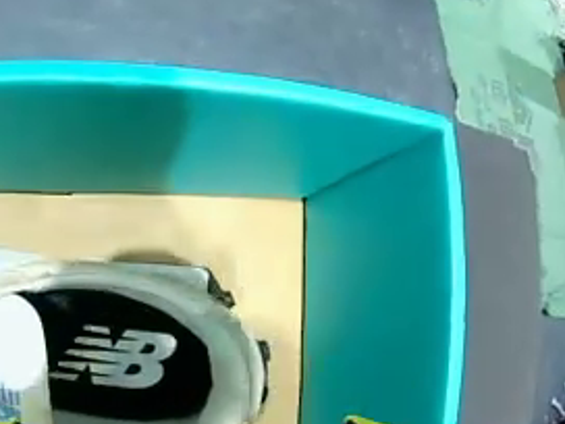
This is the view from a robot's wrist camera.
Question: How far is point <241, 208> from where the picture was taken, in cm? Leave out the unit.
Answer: 27.1

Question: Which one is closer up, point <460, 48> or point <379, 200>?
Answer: point <379, 200>

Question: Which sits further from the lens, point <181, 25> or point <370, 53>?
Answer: point <370, 53>

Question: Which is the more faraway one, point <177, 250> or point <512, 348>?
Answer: point <512, 348>

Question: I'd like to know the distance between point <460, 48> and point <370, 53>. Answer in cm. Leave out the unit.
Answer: 46.6

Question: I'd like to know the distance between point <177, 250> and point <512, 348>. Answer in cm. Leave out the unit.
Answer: 32.5

